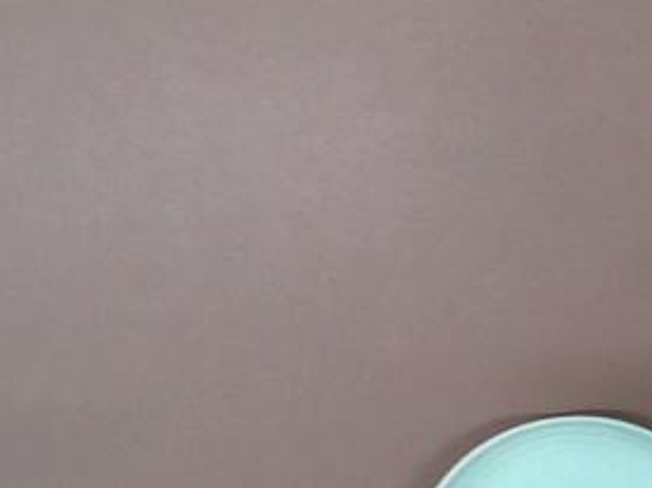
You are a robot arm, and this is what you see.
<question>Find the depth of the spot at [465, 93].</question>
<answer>53.7 cm</answer>
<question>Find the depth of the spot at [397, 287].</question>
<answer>55.2 cm</answer>
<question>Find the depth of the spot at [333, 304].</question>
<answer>56.1 cm</answer>
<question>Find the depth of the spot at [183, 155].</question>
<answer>57.5 cm</answer>
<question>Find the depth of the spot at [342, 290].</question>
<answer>55.9 cm</answer>
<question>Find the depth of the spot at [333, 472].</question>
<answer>56.7 cm</answer>
